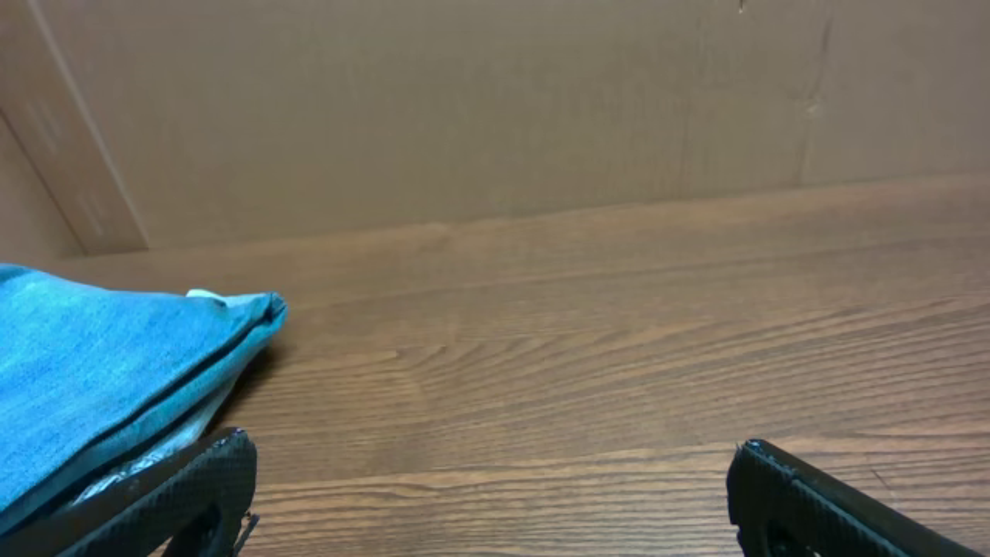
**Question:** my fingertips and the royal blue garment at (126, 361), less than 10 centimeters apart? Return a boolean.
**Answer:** false

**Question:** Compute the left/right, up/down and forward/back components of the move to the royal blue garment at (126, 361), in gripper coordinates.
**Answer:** 24.4 centimeters left / 12.0 centimeters down / 19.9 centimeters forward

